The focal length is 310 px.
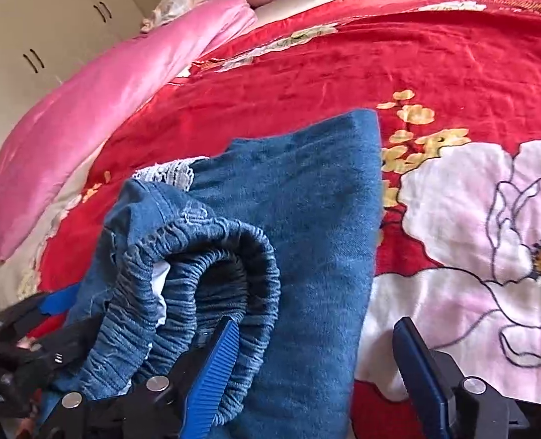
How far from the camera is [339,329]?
0.327ft

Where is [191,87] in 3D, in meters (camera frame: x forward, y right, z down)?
(0.449, -0.128, -0.209)

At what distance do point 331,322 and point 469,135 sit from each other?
127 millimetres

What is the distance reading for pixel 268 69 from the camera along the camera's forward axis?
343 millimetres

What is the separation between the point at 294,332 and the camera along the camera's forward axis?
10.6cm

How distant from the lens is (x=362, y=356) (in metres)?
0.105

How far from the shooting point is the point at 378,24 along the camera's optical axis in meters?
0.324

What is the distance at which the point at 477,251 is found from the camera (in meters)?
0.104

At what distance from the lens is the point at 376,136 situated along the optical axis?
0.468ft

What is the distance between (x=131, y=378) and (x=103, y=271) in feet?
0.277

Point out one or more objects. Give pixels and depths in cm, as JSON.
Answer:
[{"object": "bedspread", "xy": [513, 79], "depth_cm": 16.2}, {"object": "elastic waistband", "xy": [211, 250], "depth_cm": 11.9}, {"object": "pants", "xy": [291, 291], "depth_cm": 11.5}]

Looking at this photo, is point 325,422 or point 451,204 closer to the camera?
point 325,422

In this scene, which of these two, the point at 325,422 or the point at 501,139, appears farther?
the point at 501,139

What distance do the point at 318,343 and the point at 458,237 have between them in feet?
0.236

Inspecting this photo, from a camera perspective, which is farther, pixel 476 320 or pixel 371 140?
pixel 371 140

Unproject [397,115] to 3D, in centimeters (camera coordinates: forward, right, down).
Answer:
(18.6, 8.2, -7.1)

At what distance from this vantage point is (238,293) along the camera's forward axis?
0.120 metres

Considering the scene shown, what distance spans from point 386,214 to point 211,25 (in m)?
0.899
